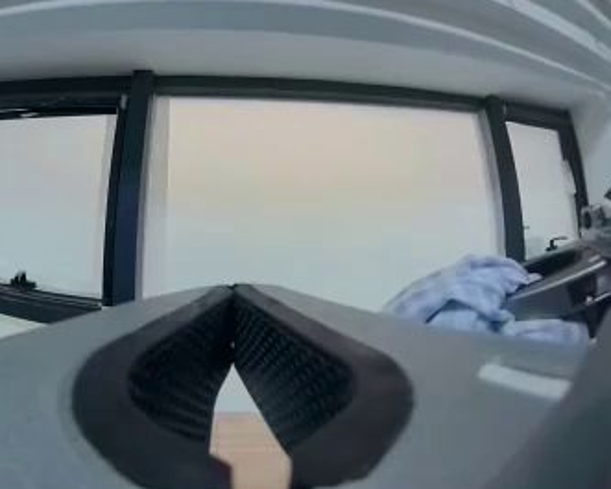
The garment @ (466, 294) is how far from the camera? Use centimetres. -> Somewhere near 22.4 centimetres.
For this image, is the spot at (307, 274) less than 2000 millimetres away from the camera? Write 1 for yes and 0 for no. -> 1
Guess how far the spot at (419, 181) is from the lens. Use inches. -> About 47.9 inches.
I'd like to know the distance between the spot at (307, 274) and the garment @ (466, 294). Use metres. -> Somewhere around 0.865 metres.
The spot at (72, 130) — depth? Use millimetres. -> It's 746 millimetres away.
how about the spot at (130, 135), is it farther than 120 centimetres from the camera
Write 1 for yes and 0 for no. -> 0
